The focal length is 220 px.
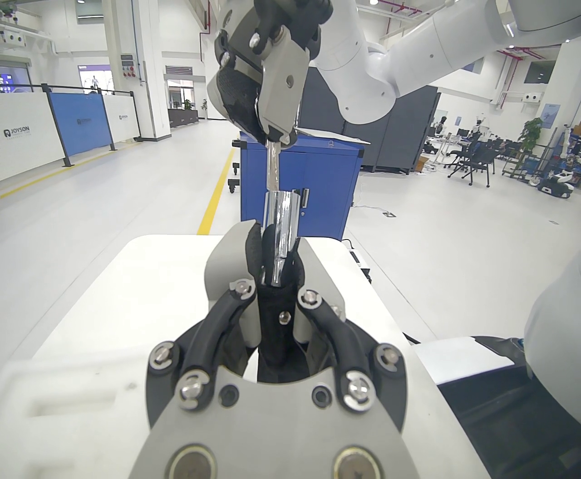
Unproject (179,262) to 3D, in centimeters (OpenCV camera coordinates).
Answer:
(-23.7, 4.5, 51.8)

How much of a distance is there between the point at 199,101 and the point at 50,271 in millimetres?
6919

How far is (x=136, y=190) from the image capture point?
256.4 cm

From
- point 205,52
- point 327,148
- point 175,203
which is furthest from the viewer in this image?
point 205,52

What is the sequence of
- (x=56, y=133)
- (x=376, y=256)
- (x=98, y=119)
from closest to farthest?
(x=376, y=256), (x=56, y=133), (x=98, y=119)

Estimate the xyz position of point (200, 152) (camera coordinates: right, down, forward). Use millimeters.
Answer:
(-1695, -1997, 4686)

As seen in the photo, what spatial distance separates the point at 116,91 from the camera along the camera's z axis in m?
4.219

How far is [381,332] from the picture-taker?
0.383m

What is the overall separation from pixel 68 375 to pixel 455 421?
49.8cm

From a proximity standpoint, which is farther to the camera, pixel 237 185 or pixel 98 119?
pixel 98 119

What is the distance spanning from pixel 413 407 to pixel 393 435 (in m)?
0.323

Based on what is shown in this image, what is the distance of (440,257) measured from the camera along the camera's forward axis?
1822 mm

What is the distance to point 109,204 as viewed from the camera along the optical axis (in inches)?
85.91

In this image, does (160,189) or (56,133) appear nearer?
(160,189)

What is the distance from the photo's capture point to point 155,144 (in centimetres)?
513.0

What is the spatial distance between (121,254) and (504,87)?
29.841 feet

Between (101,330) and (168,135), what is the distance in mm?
6790

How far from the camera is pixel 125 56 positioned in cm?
413.2

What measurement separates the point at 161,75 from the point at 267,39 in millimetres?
6680

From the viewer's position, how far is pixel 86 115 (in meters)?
3.563

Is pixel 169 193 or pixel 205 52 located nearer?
pixel 169 193

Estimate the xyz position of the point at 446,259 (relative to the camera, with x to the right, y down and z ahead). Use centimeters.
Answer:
(143.8, 13.6, 180.3)

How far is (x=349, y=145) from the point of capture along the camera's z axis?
47.25 inches
